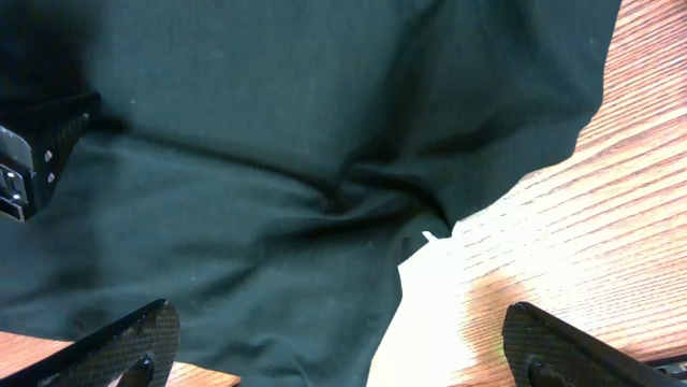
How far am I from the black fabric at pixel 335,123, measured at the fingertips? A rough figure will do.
16cm
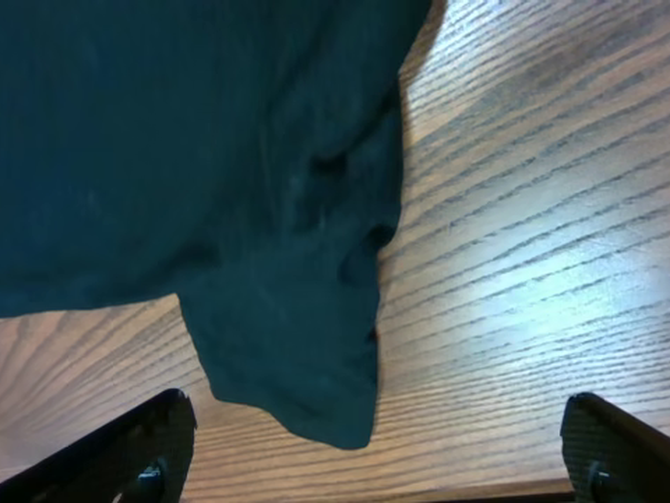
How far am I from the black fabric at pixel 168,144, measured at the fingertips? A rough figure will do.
17cm
